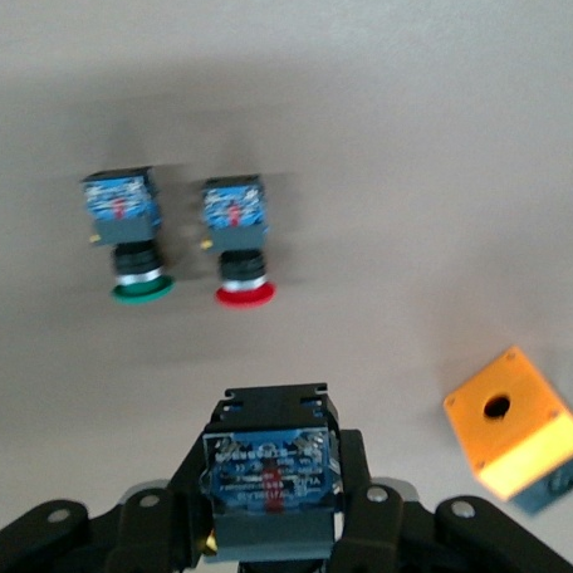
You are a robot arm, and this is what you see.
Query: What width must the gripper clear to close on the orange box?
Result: I'd put it at 7.3 centimeters.
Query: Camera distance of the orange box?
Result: Roughly 31.7 centimeters from the viewpoint.
